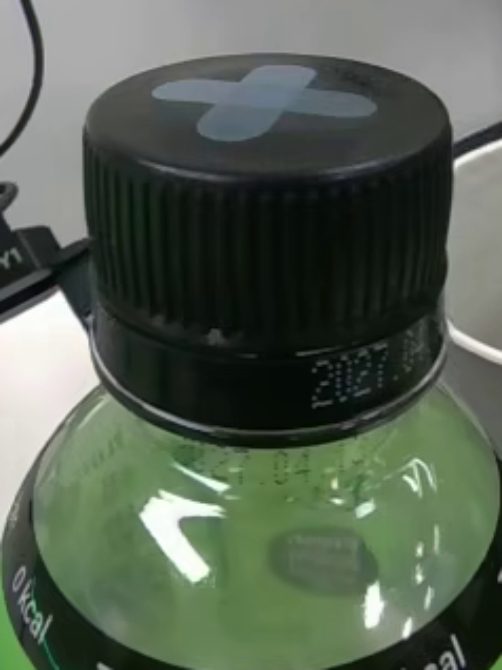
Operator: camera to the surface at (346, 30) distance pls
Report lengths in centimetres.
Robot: 185.8cm
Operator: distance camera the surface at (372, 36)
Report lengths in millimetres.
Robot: 1894mm
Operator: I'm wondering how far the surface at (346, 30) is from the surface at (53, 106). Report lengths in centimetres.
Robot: 68.3cm
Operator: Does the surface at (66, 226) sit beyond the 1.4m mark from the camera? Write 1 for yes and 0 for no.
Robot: 1
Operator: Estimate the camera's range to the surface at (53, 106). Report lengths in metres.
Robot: 1.702m
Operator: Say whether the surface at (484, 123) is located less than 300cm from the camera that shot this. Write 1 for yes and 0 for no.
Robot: 1
